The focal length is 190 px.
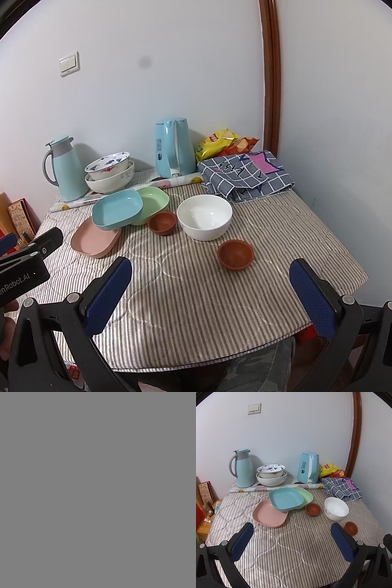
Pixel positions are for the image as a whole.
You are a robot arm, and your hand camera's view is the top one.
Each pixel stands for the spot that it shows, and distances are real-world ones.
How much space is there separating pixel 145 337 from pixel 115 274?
0.249 m

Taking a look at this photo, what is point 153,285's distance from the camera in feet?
1.071

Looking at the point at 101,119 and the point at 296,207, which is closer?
the point at 296,207

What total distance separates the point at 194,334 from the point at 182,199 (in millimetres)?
382

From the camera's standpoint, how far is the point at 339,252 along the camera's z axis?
33.0 cm

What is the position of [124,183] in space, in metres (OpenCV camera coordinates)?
(-0.246, -0.044, 0.604)

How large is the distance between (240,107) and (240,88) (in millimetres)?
87

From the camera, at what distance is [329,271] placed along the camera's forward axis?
297 millimetres

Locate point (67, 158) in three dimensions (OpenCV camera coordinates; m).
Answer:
(-0.473, -0.142, 0.554)

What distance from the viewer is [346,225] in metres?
0.433

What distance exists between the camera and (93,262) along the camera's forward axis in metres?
0.379

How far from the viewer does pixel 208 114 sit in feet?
2.329

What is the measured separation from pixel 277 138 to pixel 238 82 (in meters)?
0.305

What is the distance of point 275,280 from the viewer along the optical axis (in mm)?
309

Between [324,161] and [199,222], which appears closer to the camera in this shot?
[199,222]

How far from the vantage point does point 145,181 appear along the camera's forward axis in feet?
2.187

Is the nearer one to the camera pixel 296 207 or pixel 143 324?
pixel 143 324

